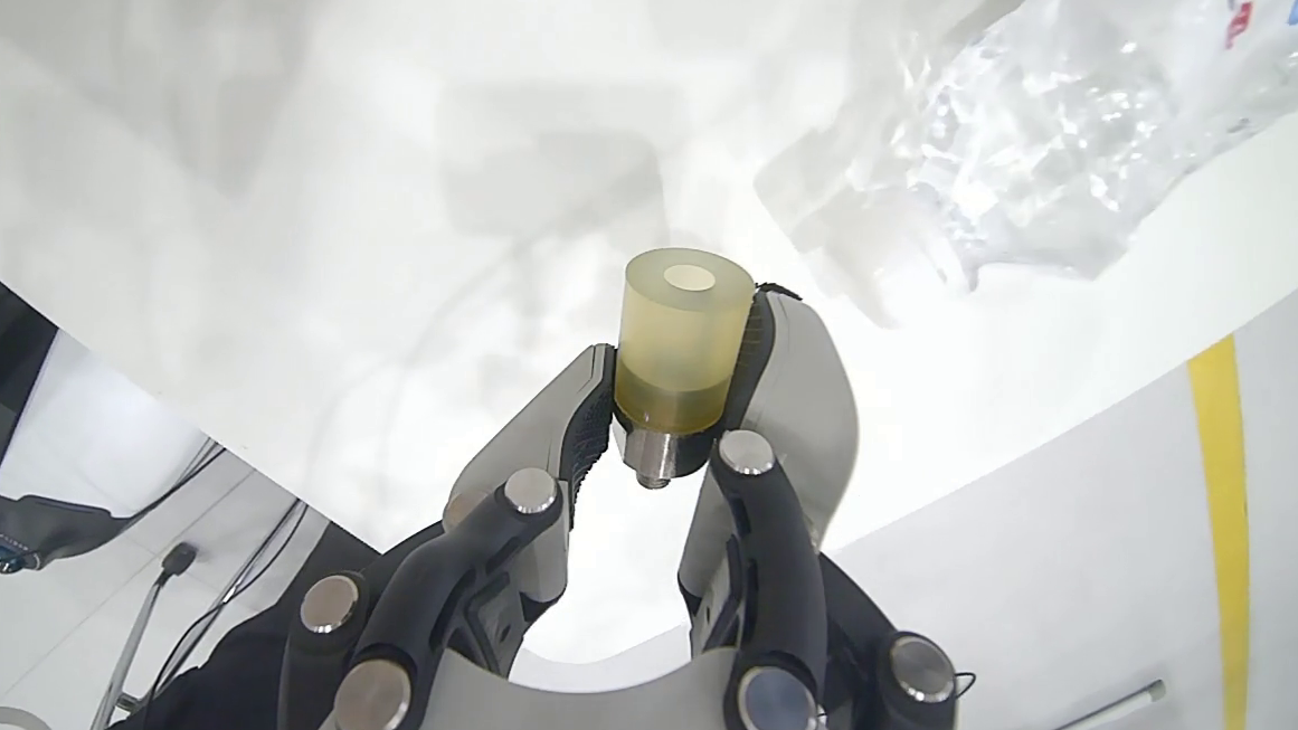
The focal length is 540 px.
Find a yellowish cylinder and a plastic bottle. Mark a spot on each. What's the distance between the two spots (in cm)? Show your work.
Yellowish cylinder: at (688, 301), depth ≈ 10.0 cm
Plastic bottle: at (1045, 84), depth ≈ 10.6 cm
Gap across the image ≈ 9.0 cm
Depth gap = 10.6 - 10.0 = 0.6 cm
Total distance = √(gap across the image² + depth gap²) = √(9.0² + 0.6²) = 9.0 cm
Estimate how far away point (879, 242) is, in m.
0.13
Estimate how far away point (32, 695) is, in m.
1.16
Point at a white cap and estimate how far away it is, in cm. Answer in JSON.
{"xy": [891, 256], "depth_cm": 12.7}
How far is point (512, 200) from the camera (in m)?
0.16
